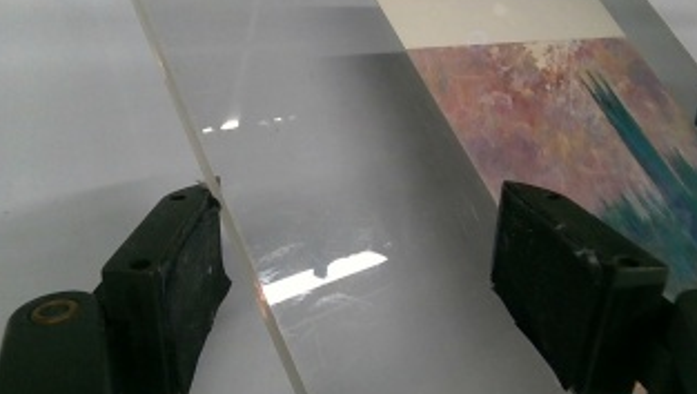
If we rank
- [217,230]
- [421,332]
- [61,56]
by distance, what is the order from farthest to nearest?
[421,332]
[61,56]
[217,230]

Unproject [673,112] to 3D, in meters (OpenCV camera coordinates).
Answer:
(0.128, -0.033, 0.197)

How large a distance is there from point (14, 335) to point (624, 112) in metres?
0.19

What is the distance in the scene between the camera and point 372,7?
177 millimetres

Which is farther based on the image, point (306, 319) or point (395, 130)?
point (395, 130)

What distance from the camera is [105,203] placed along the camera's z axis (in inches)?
4.27

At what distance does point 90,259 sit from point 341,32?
0.11 metres

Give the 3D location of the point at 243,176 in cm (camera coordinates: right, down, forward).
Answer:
(-2.8, -0.5, 12.9)

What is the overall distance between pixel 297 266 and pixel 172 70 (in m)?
0.06

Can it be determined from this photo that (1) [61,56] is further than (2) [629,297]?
Yes

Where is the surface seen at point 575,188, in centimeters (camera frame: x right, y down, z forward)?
(6.3, -0.2, 13.7)

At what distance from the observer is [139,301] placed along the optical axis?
0.220 ft

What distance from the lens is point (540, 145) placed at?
0.471 ft

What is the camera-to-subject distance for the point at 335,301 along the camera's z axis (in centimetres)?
12.1

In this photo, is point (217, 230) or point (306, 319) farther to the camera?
point (306, 319)

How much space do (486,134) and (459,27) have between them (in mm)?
47

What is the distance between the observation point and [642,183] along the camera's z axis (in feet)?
0.52

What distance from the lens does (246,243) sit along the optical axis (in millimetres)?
112

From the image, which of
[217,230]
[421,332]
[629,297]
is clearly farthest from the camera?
[421,332]

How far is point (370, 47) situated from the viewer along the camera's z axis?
6.70 inches

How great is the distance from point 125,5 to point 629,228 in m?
0.15

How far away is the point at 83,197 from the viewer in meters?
0.11

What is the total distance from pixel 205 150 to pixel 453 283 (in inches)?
3.32
